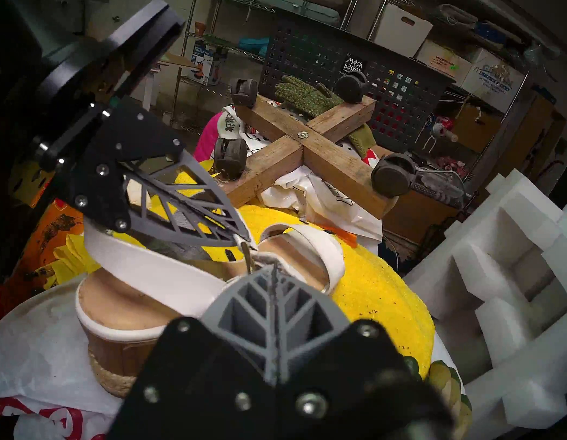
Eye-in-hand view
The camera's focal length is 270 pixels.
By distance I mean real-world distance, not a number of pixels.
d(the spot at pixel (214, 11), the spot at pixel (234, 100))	229.9 centimeters
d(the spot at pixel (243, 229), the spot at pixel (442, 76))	69.7 centimeters
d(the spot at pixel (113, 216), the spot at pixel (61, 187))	2.4 centimeters
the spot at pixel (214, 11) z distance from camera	198.8 centimeters
